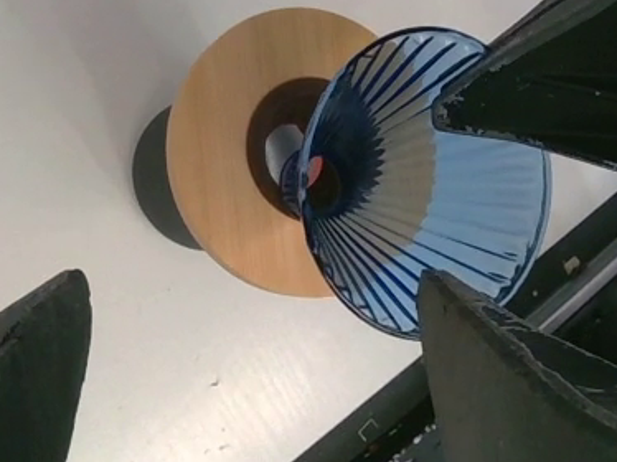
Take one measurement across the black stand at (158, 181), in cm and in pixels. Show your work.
True span: about 6.7 cm
Edges: (146, 127), (172, 240)
Span in the image = sqrt((172 - 146)^2 + (240 - 127)^2) = 116 px
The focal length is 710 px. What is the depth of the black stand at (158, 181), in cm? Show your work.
Depth = focal length * true span / span in the image = 710 * 6.7 / 116 = 41.0 cm
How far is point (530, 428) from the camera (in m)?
0.087
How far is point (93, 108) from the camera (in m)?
0.402
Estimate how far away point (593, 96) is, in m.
0.209
